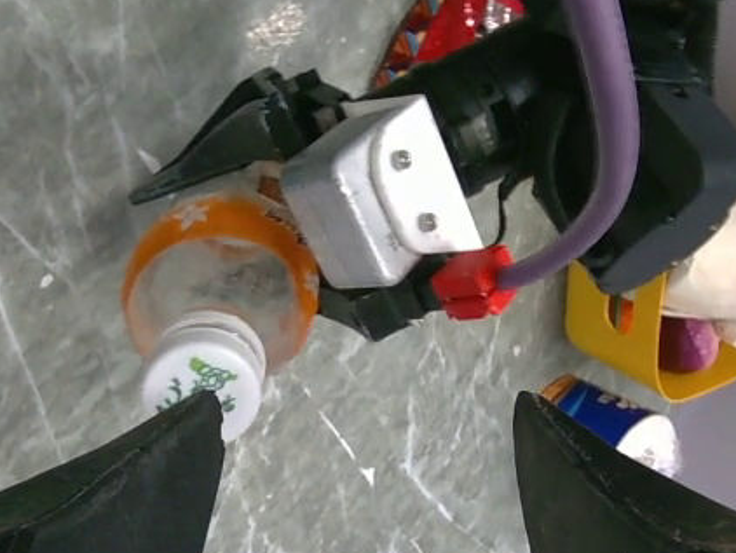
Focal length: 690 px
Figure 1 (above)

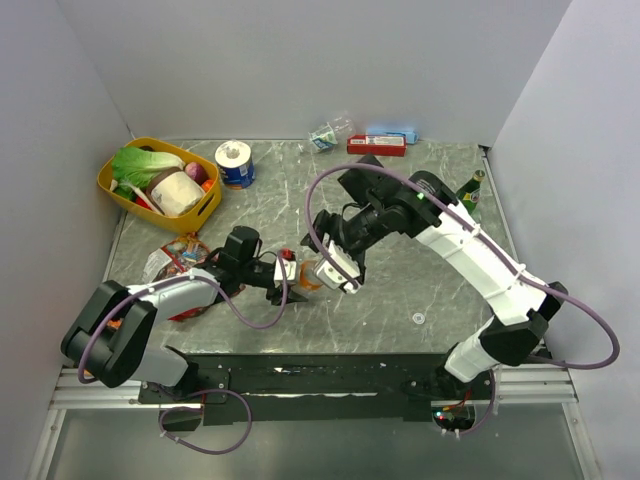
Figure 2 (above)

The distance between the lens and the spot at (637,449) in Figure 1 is 58.9 centimeters.
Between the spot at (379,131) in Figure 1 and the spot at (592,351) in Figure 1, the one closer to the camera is the spot at (379,131) in Figure 1.
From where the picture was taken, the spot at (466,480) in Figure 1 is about 62.9 centimeters away.
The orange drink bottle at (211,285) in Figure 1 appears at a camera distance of 20.2 centimeters.
